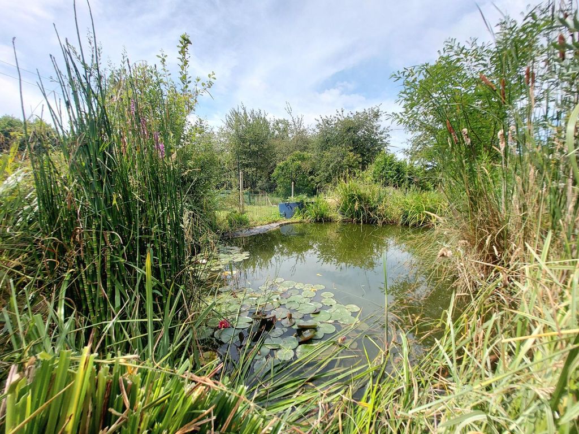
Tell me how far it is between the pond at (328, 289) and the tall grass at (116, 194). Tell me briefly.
224 centimetres or so.

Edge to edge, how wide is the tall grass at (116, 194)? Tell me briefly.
95 centimetres

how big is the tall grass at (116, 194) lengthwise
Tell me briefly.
Somewhere around 187 centimetres.

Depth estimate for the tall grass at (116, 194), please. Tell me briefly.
164 centimetres from the camera.

